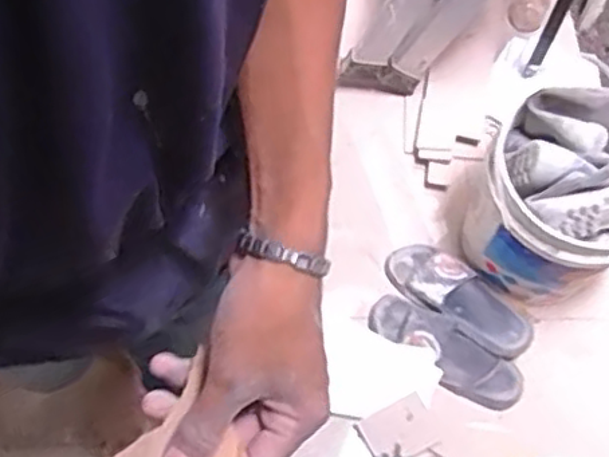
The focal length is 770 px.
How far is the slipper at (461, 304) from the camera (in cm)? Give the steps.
Edges: (391, 253), (530, 344)
True size across the line of sight ≈ 31.1 cm
Apparent size = √((530 − 391)² + (344 − 253)²) = 166 px
Distance from the camera = focal length × true size ÷ apparent size = 770 × 31.1 ÷ 166 = 144.3 cm
